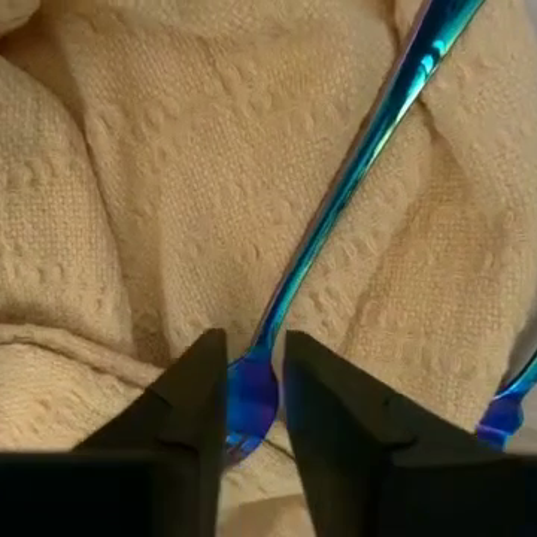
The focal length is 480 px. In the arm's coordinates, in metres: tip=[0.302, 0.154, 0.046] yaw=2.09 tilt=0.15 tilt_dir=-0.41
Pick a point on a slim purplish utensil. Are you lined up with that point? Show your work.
Slim purplish utensil: pixel (428, 30)
Going straight down, the gripper lands at: (265, 271)
Error right in the image ~ 0.039 m
Error up in the image ~ 0.066 m
Image right, in the arm's axes = (cos(yaw), sin(yaw)) = (cos(2.09), sin(2.09)) = (-0.496, 0.868)
Image up, in the arm's axes = (-sin(yaw), cos(yaw)) = (-0.868, -0.496)
Move = error right * image right + error up * image up = 0.039 * (-0.496, 0.868) + 0.066 * (-0.868, -0.496) = (-0.077, 0.001) m
Goal = tip + move = (0.302, 0.154) + (-0.077, 0.001) = (0.225, 0.155) m
Distance to move = sqrt((-0.077)**2 + 0.001**2) = 0.077 m
Lined up (within 0.02 m)? 0.077 >= 0.02, so no
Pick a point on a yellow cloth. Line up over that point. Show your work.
Yellow cloth: pixel (27, 209)
Going straight down, the gripper lands at: (265, 271)
Error right in the image ~ -0.068 m
Error up in the image ~ 0.020 m
Image right, in the arm's axes = (cos(yaw), sin(yaw)) = (cos(2.09), sin(2.09)) = (-0.496, 0.868)
Image up, in the arm's axes = (-sin(yaw), cos(yaw)) = (-0.868, -0.496)
Move = error right * image right + error up * image up = -0.068 * (-0.496, 0.868) + 0.020 * (-0.868, -0.496) = (0.016, -0.069) m
Goal = tip + move = (0.302, 0.154) + (0.016, -0.069) = (0.318, 0.085) m
Distance to move = sqrt(0.016**2 + (-0.069)**2) = 0.071 m
Already lined up (within 0.02 m)? 0.071 >= 0.02, so no
